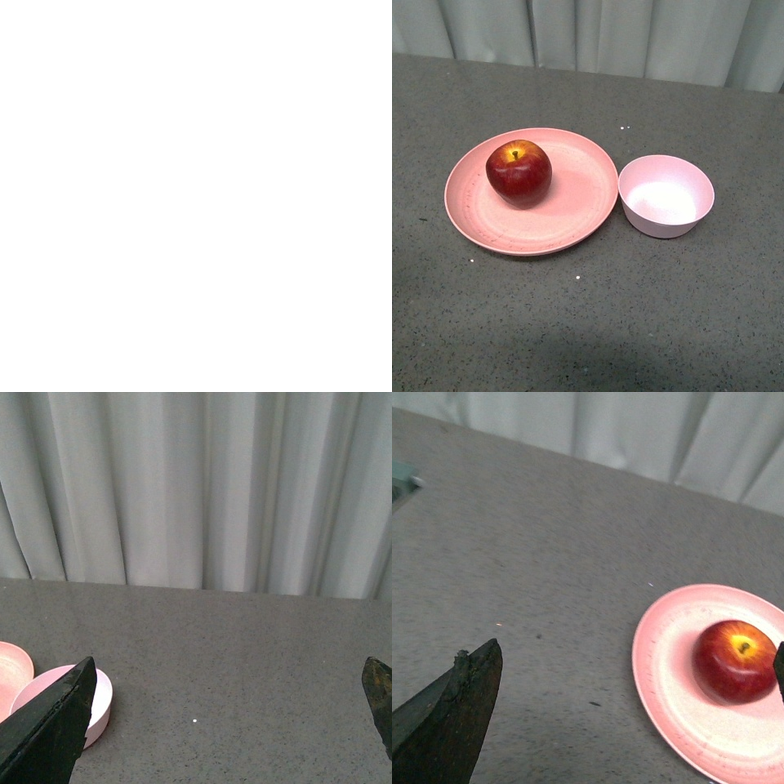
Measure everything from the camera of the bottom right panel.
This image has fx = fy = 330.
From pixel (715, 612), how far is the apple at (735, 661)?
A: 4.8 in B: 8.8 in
A
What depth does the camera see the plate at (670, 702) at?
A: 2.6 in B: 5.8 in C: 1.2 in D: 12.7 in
D
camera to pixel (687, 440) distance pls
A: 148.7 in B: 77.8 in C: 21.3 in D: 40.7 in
C
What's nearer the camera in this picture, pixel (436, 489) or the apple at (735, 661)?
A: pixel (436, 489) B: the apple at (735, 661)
B
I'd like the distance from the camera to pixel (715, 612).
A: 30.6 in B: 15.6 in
B
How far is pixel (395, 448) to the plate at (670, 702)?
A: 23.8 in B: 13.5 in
A
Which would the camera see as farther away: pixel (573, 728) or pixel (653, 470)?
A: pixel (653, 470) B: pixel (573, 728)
A
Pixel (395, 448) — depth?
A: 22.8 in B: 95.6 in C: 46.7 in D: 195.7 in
A
